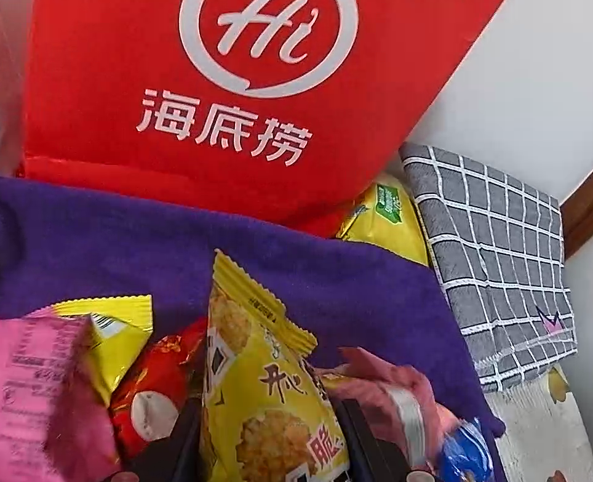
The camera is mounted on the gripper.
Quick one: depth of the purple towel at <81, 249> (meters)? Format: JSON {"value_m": 0.196}
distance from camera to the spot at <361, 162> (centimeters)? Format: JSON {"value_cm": 23.6}
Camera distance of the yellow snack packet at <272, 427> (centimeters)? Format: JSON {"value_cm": 7.3}
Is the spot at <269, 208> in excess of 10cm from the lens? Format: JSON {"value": true}
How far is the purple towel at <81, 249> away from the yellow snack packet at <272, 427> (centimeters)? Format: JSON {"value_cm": 17.6}
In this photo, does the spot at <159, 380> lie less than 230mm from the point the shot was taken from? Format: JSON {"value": true}
